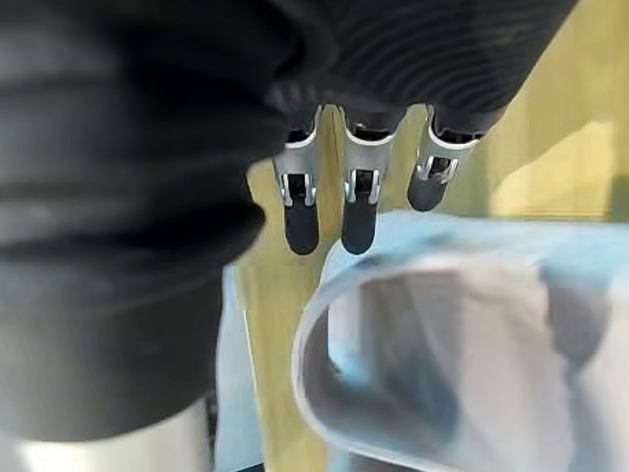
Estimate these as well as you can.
**Question:** please estimate depth for point (368, 220)
Use meters. Tell me briefly.
**Answer:** 0.140 m, roughly.

**Question:** how far away is point (493, 452) from the camera in this shot
Use meters. Answer in a sentence.
**Answer:** That's 0.136 m.

**Question:** how far away is point (499, 354) from the camera in this shot
Use meters. Tell me briefly.
**Answer:** 0.137 m, roughly.

**Question:** How far does the camera sit from point (51, 6) in meters? Tell me briefly.
**Answer:** 0.034 m or so.

**Question:** i need the depth for point (201, 463)
Use meters. Answer in a sentence.
**Answer:** That's 0.058 m.

